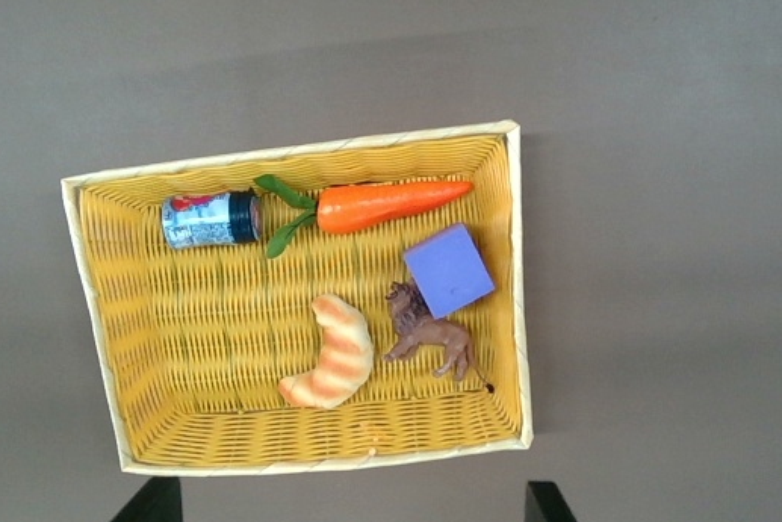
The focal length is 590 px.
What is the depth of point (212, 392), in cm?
59.6
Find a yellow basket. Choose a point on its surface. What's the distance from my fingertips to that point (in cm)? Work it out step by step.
Where the fingertips would meet: pixel (360, 494), depth ≈ 16.4 cm
Yellow basket: pixel (198, 327), depth ≈ 58.1 cm
Ahead = object depth − fingertip depth = 58.1 − 16.4 = 41.7 cm
Right of the fingertips ≈ -18.8 cm
Down from the fingertips ≈ -1.3 cm
Distance = √(ahead² + right² + down²) = √(41.7² + (-18.8)² + (-1.3)²) = 45.8 cm
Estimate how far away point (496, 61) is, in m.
0.532
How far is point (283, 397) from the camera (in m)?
0.593
